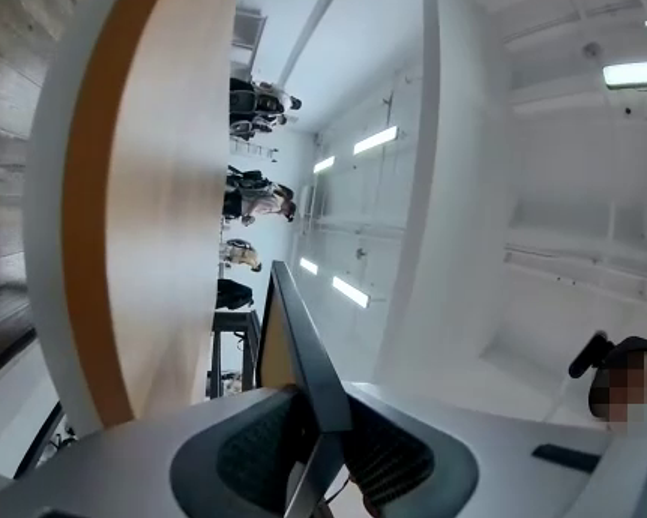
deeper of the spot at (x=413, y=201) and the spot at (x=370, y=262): the spot at (x=370, y=262)
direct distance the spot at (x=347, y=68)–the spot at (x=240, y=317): 4.94 m
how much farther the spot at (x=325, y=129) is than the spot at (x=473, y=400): 4.44 m
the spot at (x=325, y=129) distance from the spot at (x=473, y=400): 7.54 m
